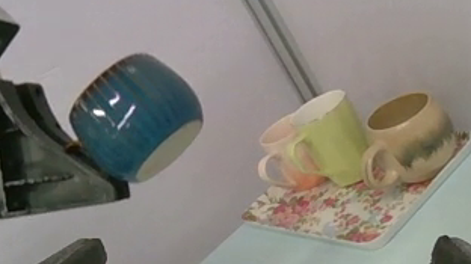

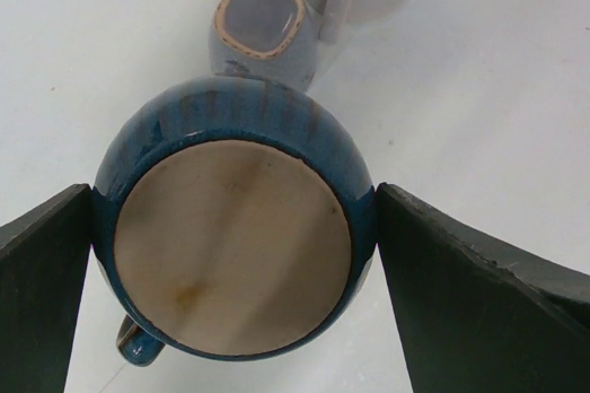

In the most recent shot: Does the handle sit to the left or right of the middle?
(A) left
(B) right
(A)
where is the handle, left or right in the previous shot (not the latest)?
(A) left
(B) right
(B)
